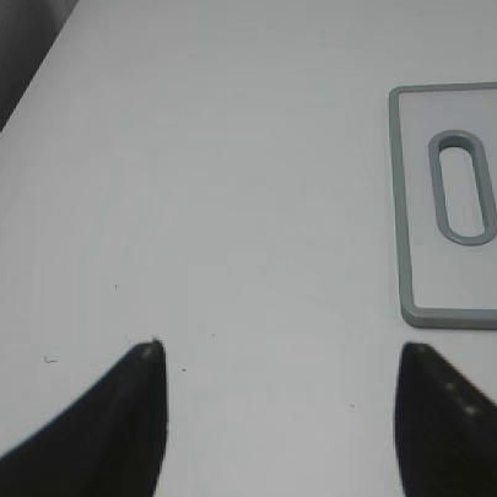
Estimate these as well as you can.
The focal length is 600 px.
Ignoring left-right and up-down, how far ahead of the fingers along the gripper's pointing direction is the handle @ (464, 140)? The handle @ (464, 140) is 0.369 m ahead.
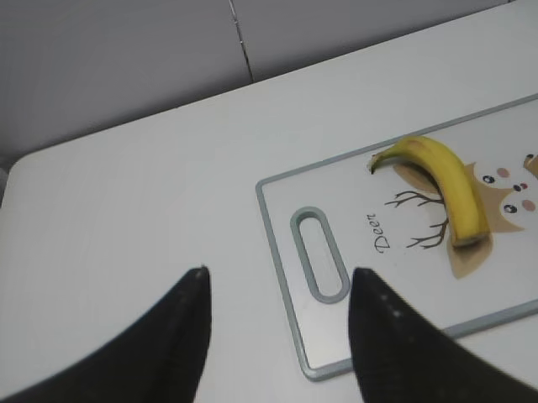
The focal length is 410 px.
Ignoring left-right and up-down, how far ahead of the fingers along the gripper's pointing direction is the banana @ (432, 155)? The banana @ (432, 155) is 0.318 m ahead.
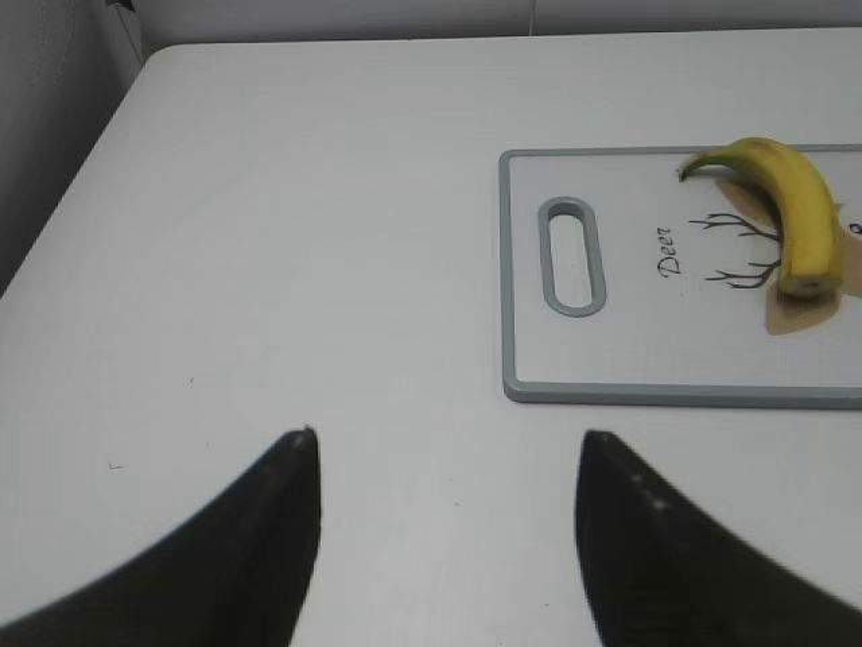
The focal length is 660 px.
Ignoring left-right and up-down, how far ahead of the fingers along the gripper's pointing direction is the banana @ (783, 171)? The banana @ (783, 171) is 0.354 m ahead.
